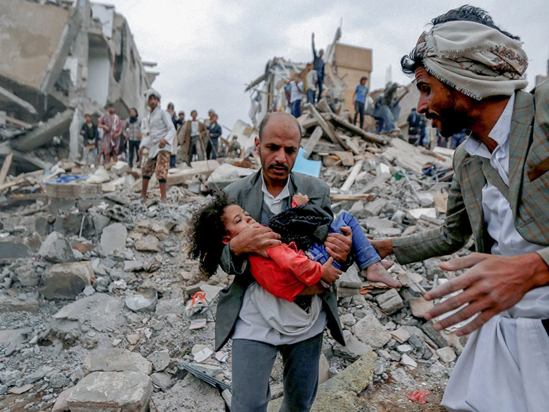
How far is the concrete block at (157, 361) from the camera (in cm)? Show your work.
Opposite edges: (150, 361), (168, 350)
Physical span: about 21.3 cm
Apparent span = sqrt((168 - 150)^2 + (361 - 350)^2) = 21 px
Focal length: about 340 px
Depth = focal length * physical span / apparent span = 340 * 21.3 / 21 = 344.9 cm
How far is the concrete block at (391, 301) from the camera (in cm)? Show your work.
Opposite edges: (379, 306), (399, 295)
Physical span: about 28.3 cm
Apparent span = sqrt((399 - 379)^2 + (306 - 295)^2) = 23 px
Depth = focal length * physical span / apparent span = 340 * 28.3 / 23 = 418.3 cm
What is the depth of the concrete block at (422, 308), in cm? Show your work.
Opposite edges: (409, 305), (434, 305)
Physical span: about 29.6 cm
Apparent span = 434 - 409 = 25 px
Depth = focal length * physical span / apparent span = 340 * 29.6 / 25 = 402.6 cm
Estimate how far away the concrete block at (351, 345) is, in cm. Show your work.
Opposite edges: (343, 330), (370, 350)
Physical span: about 34.4 cm
Apparent span = sqrt((370 - 343)^2 + (350 - 330)^2) = 34 px
Depth = focal length * physical span / apparent span = 340 * 34.4 / 34 = 344.0 cm
